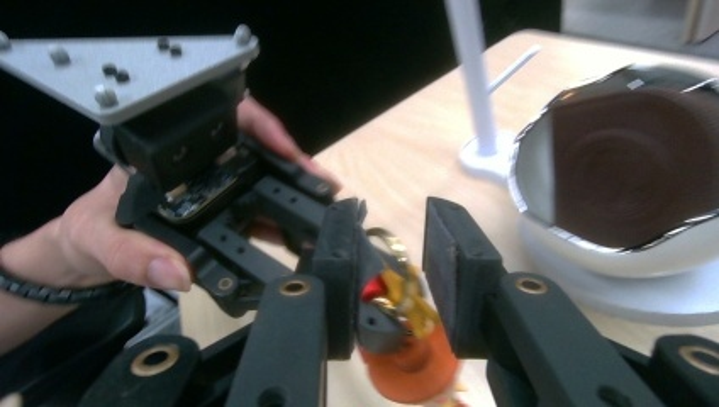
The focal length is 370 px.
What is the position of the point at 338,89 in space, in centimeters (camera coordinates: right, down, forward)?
(-5.9, -32.8, 105.9)

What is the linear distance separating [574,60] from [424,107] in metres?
0.190

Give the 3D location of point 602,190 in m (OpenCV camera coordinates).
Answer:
(0.148, -0.008, 0.222)

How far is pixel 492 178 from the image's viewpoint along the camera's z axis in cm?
36.7

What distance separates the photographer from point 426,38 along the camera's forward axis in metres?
1.160

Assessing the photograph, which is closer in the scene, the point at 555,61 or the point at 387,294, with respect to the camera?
the point at 387,294

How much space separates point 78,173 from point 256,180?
875mm

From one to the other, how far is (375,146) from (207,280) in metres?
0.358

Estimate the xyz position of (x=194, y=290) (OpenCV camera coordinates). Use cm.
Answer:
(-17.9, 9.5, 39.9)

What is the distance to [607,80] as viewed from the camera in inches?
8.48

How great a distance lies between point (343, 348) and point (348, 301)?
0.037 ft

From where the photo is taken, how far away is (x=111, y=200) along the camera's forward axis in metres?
0.167

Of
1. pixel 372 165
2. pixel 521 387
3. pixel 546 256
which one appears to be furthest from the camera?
pixel 372 165

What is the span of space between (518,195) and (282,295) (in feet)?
0.722

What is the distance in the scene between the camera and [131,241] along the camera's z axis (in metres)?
0.150

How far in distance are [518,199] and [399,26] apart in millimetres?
984

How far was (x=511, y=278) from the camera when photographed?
0.242 feet

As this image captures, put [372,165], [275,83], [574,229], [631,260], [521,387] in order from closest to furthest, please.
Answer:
[521,387] < [631,260] < [574,229] < [372,165] < [275,83]

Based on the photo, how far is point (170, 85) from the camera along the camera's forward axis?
130 mm

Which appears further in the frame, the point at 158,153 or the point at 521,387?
the point at 158,153

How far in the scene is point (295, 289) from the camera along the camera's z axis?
70 mm

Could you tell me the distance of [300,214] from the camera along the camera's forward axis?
6.66 inches

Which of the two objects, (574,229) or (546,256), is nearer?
(574,229)
